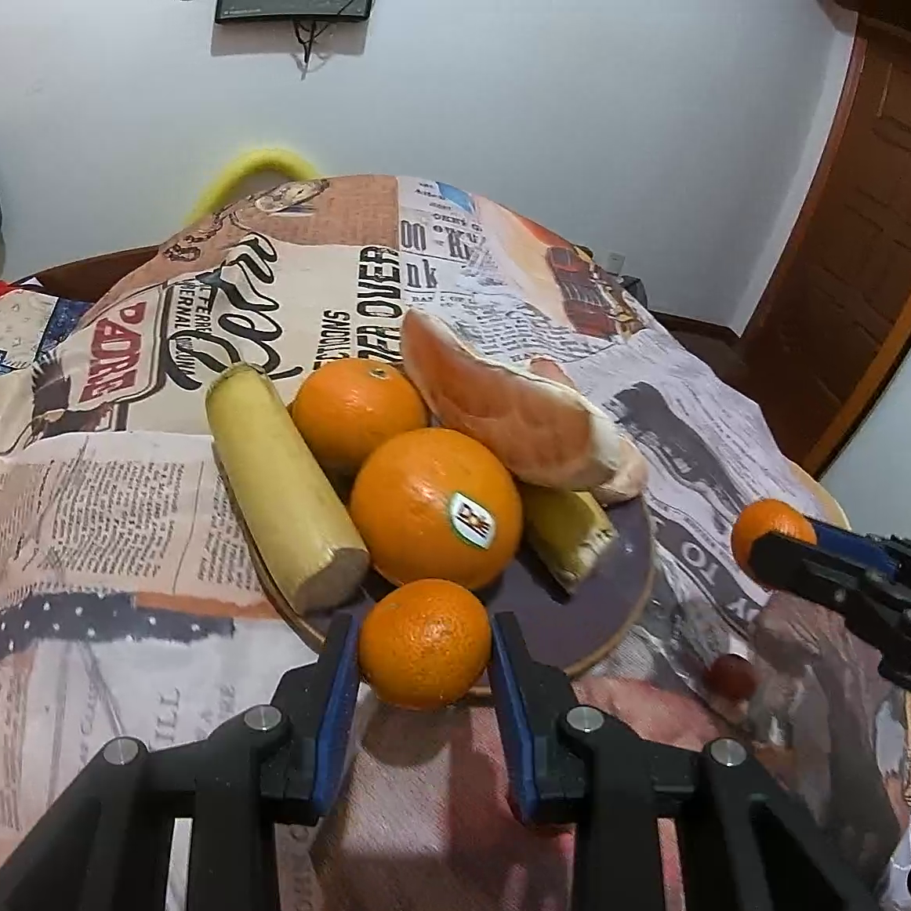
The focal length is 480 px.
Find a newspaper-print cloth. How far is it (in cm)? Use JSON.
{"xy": [74, 502], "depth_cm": 18.0}
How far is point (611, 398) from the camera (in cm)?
30.8
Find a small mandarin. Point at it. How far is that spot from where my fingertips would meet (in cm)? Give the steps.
Where the fingertips would meet: at (426, 632), depth: about 13.1 cm
Small mandarin: at (424, 645), depth: about 10.4 cm
Ahead = object depth - fingertip depth = 10.4 - 13.1 = -2.7 cm
Right of the fingertips: about 0.0 cm
Down from the fingertips: about -0.4 cm
Straight-line distance = sqrt(ahead^2 + right^2 + down^2) = sqrt((-2.7)^2 + 0.0^2 + (-0.4)^2) = 2.7 cm
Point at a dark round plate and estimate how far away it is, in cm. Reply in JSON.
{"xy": [622, 597], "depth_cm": 19.8}
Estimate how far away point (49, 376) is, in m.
0.239
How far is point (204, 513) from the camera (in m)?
0.197
